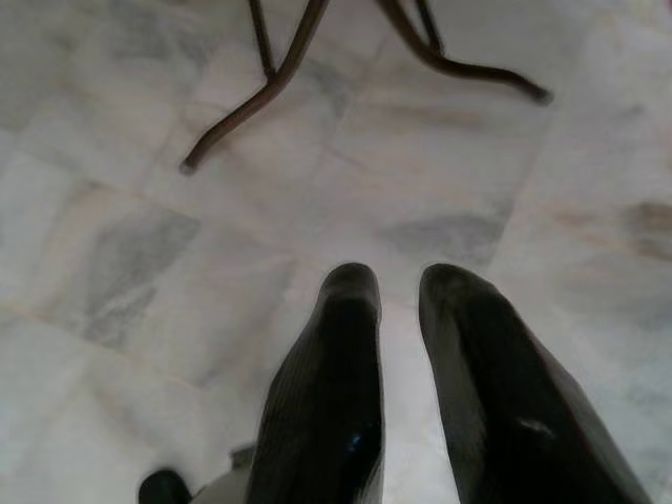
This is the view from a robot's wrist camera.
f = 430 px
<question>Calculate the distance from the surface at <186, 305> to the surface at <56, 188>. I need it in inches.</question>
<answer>~15.0 in</answer>
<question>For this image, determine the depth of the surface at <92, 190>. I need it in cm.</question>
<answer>Estimated at 80.3 cm.</answer>
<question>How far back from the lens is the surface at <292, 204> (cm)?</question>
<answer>The surface at <292, 204> sits about 73.7 cm away.</answer>
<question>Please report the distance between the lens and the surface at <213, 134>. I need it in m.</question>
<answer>It's roughly 0.692 m from the lens.</answer>
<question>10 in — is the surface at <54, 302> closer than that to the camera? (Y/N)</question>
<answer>N</answer>
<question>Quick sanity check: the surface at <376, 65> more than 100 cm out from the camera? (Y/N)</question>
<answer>N</answer>
